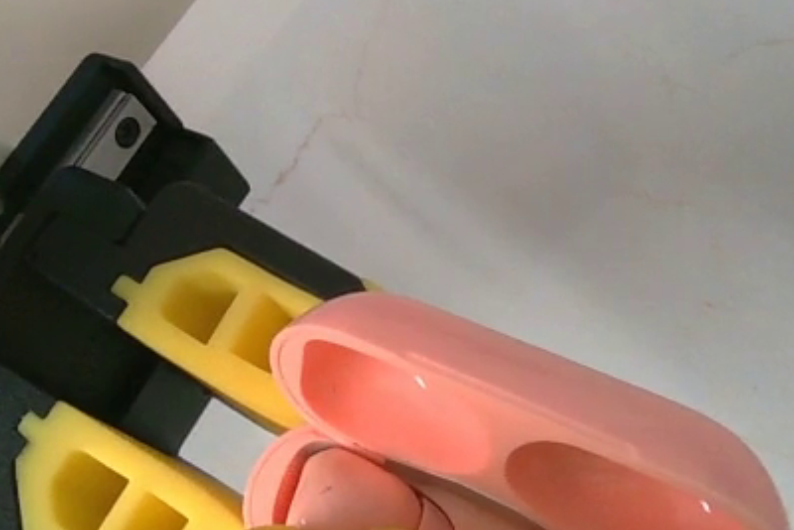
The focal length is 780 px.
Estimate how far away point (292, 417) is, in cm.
11.4
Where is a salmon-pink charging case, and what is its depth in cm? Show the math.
Location: (511, 437)
Edges: (293, 403), (785, 517)
Apparent span = √((785 - 293)² + (517 - 403)²) = 505 px
True span ≈ 5.5 cm
Depth = focal length · true span / apparent span = 780 · 5.5 / 505 = 8.5 cm
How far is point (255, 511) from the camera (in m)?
0.102
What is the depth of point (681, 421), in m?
0.078
